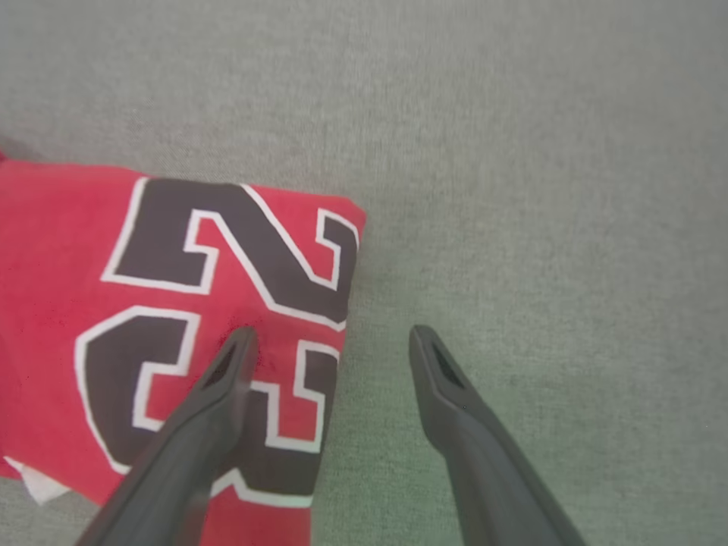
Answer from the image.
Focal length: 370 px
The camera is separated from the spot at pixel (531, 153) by 18.4 centimeters.
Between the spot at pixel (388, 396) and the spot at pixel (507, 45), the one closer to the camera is the spot at pixel (388, 396).
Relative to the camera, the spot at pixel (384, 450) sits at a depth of 13.9 centimeters.
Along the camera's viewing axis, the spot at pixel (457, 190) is 17.2 centimeters out.
